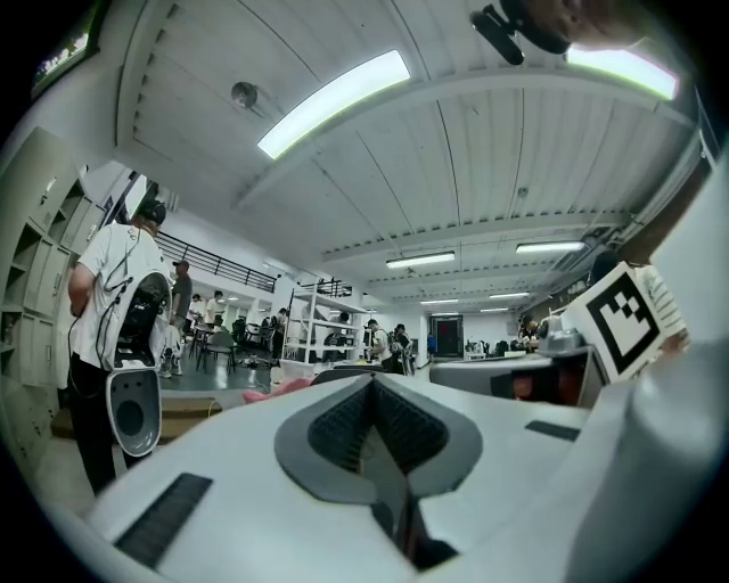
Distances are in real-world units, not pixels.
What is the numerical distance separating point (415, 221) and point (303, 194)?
1.57 metres

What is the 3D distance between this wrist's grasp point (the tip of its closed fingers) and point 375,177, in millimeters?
2024

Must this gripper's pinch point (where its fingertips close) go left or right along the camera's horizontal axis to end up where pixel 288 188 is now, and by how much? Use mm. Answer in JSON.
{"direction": "left", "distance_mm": 978}

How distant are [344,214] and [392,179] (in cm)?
87.3

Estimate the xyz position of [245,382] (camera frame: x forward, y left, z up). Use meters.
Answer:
(2.266, 1.994, -1.507)

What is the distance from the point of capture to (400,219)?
7.602 ft

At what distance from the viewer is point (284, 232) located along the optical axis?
2687 millimetres

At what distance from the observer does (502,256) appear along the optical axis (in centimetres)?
293.5

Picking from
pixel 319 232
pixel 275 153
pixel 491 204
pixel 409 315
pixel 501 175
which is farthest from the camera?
pixel 409 315

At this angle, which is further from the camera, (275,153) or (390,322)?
(390,322)

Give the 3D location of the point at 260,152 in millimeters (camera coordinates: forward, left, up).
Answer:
(1309, 1100, 1418)

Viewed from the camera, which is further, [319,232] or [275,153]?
[319,232]

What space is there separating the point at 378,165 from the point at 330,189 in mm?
650

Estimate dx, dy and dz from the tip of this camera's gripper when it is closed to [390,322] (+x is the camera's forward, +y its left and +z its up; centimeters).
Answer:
(455.3, -61.1, -85.3)

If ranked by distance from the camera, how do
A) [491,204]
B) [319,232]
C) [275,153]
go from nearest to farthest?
[275,153] < [491,204] < [319,232]

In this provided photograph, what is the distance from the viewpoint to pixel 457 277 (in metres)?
3.82

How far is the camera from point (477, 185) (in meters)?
1.58

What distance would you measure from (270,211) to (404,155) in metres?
1.98

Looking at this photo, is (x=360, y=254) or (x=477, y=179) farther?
(x=360, y=254)

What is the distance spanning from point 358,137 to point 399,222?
1339 millimetres

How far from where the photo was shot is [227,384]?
199.0 cm

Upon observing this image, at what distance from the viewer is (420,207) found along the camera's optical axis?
2.07m

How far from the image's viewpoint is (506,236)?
232.9cm

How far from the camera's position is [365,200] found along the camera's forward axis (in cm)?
203.0

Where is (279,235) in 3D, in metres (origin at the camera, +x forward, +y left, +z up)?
(2.624, 1.471, 0.920)

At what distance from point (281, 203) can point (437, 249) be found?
267.8 centimetres

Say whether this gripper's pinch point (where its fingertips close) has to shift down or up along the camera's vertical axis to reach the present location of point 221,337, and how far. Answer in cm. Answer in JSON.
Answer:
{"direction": "down", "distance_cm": 74.6}
